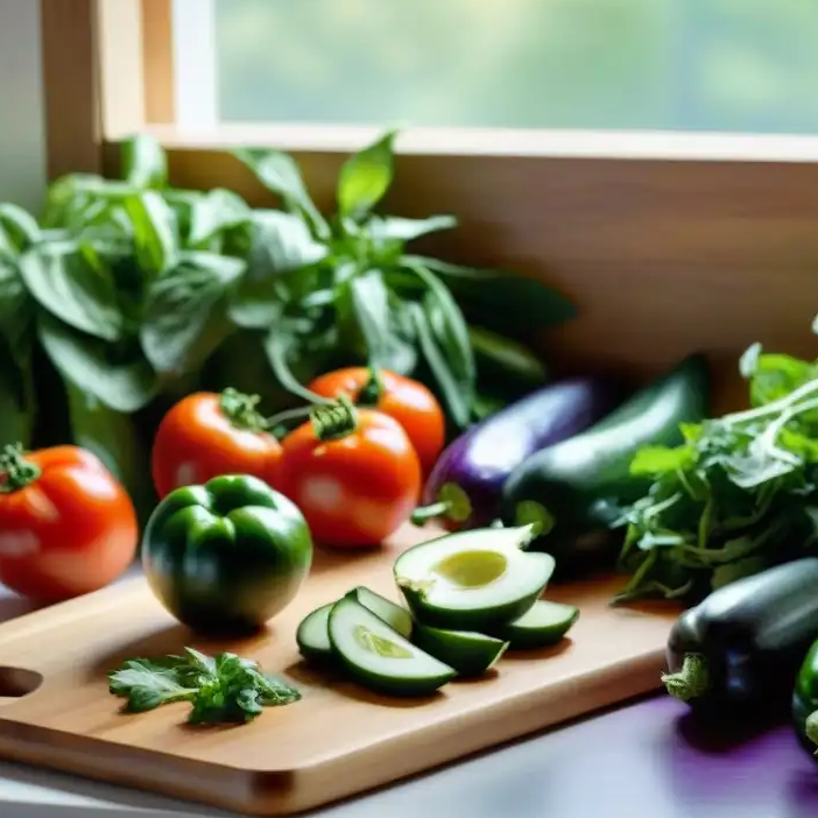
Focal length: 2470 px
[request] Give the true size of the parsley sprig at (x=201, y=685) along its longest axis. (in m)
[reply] About 0.08 m, I think.
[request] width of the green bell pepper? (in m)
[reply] About 0.08 m, judging by the image.
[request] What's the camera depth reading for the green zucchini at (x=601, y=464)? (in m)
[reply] It's about 1.28 m away.
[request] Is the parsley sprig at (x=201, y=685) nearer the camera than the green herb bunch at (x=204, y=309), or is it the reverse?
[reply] It looks like the parsley sprig is nearer.
